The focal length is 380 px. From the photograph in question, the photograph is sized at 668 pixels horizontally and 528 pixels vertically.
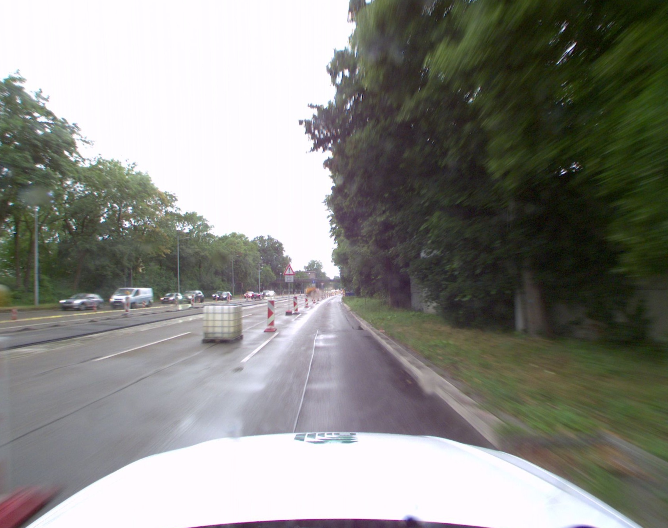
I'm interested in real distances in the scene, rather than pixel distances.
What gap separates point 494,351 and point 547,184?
14.1ft

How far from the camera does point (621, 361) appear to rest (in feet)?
22.2

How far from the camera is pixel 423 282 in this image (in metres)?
12.2

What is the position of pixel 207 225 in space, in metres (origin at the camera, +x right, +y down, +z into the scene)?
(-23.24, -6.78, 68.78)

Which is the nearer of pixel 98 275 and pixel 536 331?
pixel 536 331

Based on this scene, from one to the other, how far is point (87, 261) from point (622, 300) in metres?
44.2

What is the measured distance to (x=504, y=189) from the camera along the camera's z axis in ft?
25.6

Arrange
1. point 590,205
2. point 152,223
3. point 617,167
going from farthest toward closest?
point 152,223
point 590,205
point 617,167

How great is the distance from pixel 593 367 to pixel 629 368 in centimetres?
44

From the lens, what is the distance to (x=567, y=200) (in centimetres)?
884

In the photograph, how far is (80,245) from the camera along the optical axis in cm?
3814

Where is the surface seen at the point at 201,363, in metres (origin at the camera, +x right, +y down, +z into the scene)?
(-2.92, 2.17, 8.05)

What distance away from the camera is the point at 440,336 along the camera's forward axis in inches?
396

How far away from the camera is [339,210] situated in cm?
2228

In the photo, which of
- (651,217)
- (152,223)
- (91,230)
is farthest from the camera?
(152,223)

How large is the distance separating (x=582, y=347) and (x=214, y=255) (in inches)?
2785

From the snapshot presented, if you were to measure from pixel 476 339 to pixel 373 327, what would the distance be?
5.57m

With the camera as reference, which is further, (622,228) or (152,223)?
(152,223)

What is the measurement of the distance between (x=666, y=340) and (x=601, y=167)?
2.34 m

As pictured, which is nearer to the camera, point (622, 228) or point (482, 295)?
point (622, 228)

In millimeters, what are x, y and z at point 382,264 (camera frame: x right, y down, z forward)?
(3040, 84, 24430)

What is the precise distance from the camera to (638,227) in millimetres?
5591

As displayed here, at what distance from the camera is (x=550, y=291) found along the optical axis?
32.2 feet
